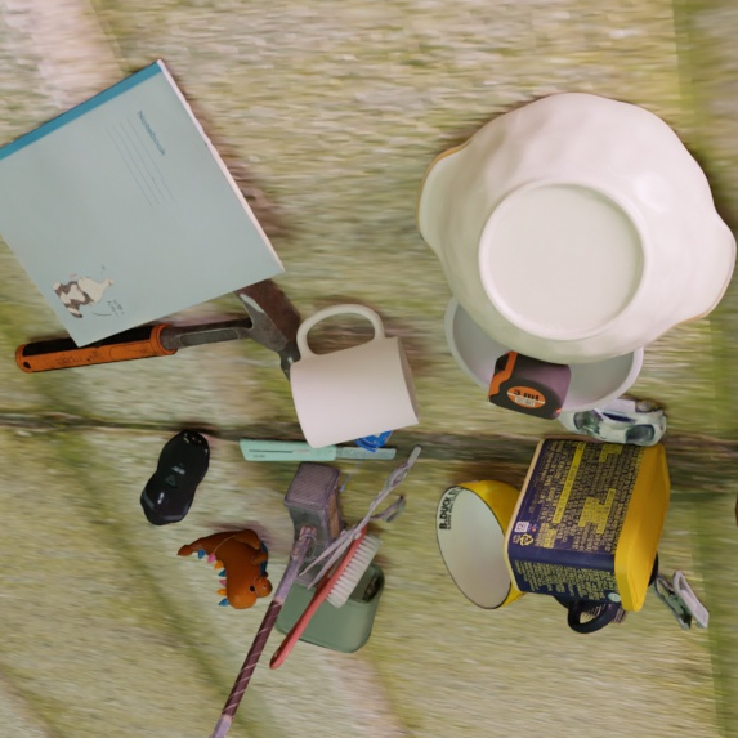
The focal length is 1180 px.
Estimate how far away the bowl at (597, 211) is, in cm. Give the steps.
Edge pixels: (452, 296), (700, 167)
Real span parallel to the image plane ≈ 18.5 cm
Apparent span = √((700 − 452)² + (296 − 167)²) = 280 px
Depth = focal length × real span / apparent span = 1180 × 18.5 / 280 = 78.0 cm
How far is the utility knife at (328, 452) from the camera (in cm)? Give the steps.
Edge pixels: (240, 449), (395, 456)
Real span parallel to the image plane ≈ 14.8 cm
Apparent span = √((395 − 240)² + (456 − 449)²) = 155 px
Depth = focal length × real span / apparent span = 1180 × 14.8 / 155 = 112.7 cm
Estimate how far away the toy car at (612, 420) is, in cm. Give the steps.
Edge pixels: (559, 415), (667, 426)
Real span parallel to the image plane ≈ 8.8 cm
Apparent span = √((667 − 559)² + (426 − 415)²) = 109 px
Depth = focal length × real span / apparent span = 1180 × 8.8 / 109 = 95.3 cm
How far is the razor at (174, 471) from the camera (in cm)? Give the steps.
Edge pixels: (197, 430), (153, 525)
Real span parallel to the image plane ≈ 10.6 cm
Apparent span = √((197 − 153)² + (525 − 430)²) = 105 px
Depth = focal length × real span / apparent span = 1180 × 10.6 / 105 = 119.1 cm
